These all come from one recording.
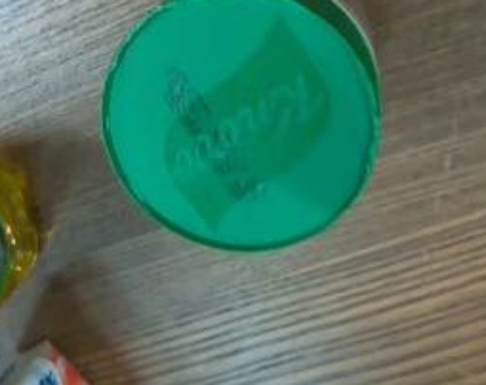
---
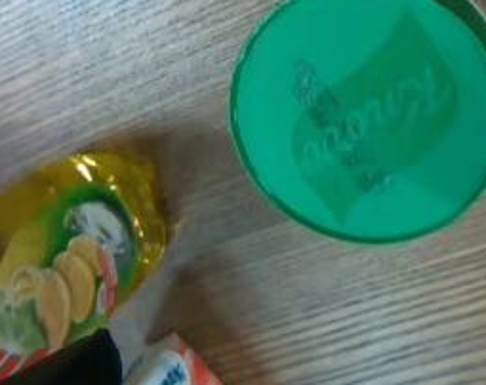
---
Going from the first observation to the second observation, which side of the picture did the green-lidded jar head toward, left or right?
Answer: Right
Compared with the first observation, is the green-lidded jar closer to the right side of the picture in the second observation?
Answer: Yes
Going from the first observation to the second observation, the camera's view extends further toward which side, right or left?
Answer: Left
